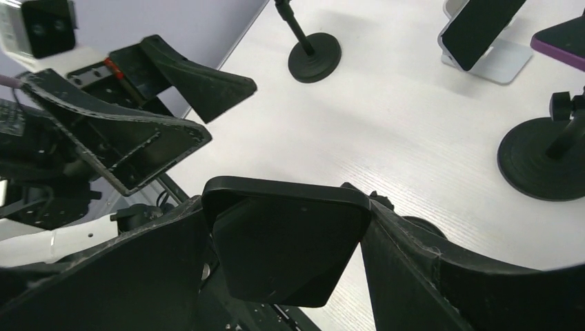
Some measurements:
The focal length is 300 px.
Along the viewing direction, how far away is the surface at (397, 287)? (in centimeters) 9.3 cm
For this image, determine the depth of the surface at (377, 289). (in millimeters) 114 mm
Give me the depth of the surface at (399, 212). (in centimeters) 44.3 cm
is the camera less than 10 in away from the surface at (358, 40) no
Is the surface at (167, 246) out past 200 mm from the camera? no
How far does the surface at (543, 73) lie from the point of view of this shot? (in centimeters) 41.8 cm
